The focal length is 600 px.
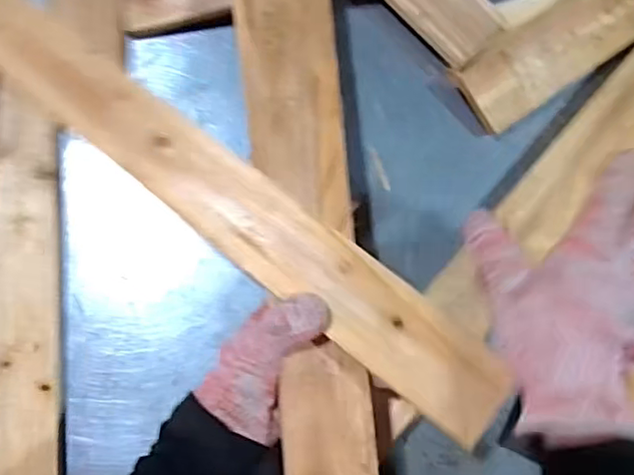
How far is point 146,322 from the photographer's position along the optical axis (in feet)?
1.674

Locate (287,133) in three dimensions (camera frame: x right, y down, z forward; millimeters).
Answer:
(-21, -75, 435)

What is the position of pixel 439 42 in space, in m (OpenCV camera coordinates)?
(0.108, -0.172, 0.531)

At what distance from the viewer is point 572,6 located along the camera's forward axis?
0.533 meters

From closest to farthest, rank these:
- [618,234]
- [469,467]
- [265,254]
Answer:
[618,234]
[265,254]
[469,467]

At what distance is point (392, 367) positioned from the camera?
15.31 inches

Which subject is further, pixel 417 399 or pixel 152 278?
pixel 152 278

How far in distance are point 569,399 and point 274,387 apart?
17.7cm

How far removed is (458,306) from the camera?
1.576 feet

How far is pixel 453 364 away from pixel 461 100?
26.4cm

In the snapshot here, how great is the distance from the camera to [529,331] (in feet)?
1.155

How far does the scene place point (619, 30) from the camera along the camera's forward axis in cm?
53.3

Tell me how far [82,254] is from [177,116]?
16.8 cm

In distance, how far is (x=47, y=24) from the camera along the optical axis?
43.4 centimetres

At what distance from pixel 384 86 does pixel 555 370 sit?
30.5cm

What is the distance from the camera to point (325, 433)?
0.393m

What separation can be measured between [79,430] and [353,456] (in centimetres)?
23.7

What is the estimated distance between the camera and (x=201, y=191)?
411 millimetres

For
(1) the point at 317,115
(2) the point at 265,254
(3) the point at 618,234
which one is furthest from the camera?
(1) the point at 317,115

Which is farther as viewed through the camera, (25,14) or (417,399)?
(25,14)

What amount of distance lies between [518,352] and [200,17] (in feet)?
1.296

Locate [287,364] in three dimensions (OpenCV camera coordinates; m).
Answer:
(-0.019, 0.083, 0.399)

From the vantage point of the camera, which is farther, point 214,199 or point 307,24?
point 307,24
